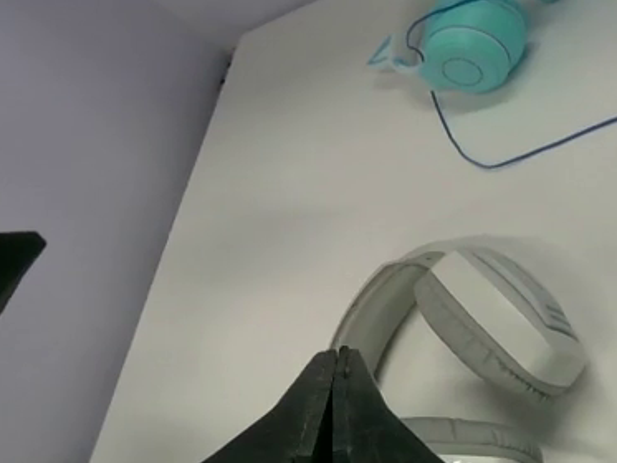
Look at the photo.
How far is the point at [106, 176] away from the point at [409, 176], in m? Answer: 0.50
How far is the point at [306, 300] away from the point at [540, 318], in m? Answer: 0.30
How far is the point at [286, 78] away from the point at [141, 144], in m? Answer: 0.25
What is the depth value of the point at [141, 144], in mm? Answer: 953
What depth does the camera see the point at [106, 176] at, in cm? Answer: 92
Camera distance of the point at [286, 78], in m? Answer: 0.82
